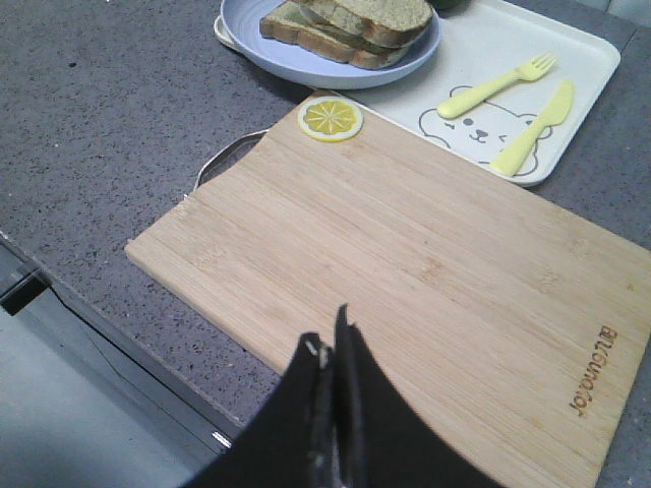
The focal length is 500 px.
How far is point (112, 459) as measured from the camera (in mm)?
1062

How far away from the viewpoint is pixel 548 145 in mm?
463

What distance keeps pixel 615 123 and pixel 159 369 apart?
47.0 centimetres

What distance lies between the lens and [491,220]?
392mm

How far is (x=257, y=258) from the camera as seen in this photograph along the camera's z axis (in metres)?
0.36

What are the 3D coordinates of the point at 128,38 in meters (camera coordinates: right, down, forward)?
(-0.208, -0.208, 0.541)

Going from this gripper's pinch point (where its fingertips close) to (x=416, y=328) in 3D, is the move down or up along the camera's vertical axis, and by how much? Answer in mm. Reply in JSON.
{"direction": "down", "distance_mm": 32}

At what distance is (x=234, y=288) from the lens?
13.66 inches

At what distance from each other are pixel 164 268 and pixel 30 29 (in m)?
0.37

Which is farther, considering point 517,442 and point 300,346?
point 517,442

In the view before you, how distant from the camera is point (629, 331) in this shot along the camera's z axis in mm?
338

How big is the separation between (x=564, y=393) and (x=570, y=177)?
0.21m

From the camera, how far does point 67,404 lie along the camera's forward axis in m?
1.13

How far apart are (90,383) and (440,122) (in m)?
1.03

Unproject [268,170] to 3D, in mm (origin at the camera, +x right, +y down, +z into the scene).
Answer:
(-45, -51, 414)

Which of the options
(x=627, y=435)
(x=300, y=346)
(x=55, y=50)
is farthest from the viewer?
(x=55, y=50)

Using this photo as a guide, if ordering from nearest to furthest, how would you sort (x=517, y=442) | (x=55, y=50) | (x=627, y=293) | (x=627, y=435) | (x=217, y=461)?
(x=217, y=461), (x=517, y=442), (x=627, y=435), (x=627, y=293), (x=55, y=50)

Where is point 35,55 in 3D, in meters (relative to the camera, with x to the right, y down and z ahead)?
(-0.293, -0.181, 0.516)

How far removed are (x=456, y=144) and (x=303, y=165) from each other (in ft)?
0.48

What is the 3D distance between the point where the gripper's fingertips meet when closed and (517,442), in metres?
0.23

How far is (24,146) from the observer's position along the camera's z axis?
43.9 centimetres

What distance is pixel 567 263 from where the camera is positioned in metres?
0.37

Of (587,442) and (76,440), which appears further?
(76,440)

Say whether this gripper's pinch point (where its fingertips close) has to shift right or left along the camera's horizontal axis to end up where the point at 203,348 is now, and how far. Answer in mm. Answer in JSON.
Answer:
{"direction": "left", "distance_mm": 82}

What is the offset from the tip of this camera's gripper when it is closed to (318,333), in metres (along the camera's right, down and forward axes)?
(-0.005, 0.035, 0.212)

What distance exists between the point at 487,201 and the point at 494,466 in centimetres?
19.9

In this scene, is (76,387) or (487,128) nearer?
(487,128)
